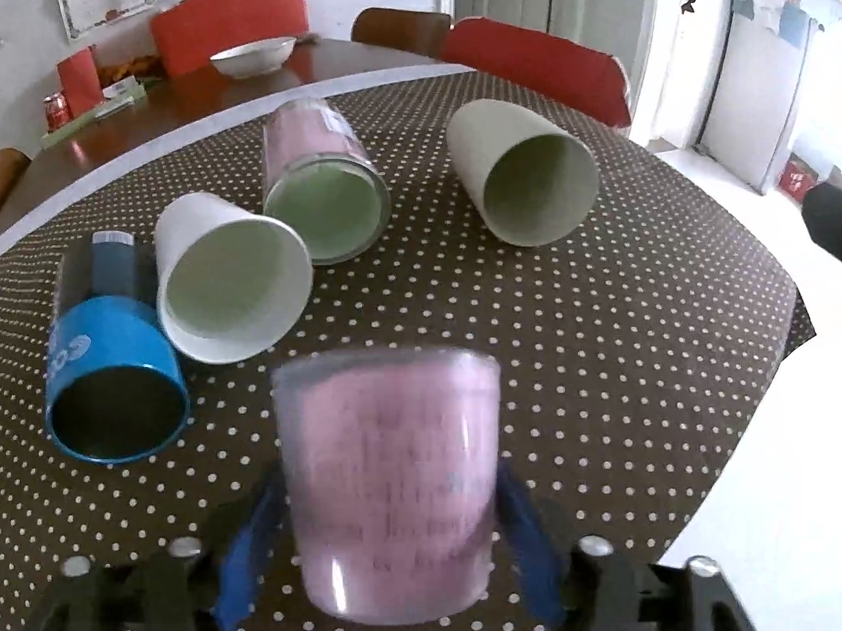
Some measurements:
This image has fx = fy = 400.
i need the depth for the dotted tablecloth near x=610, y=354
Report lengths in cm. 18.6 cm
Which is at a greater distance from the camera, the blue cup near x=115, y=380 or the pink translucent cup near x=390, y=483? the blue cup
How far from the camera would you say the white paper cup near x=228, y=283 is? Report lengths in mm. 180 mm
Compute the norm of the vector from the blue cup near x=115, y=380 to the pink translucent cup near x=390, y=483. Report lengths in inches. 5.3 in
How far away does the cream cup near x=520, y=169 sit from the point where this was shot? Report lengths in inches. 9.4 in
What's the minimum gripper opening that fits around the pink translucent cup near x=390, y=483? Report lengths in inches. 2.1 in
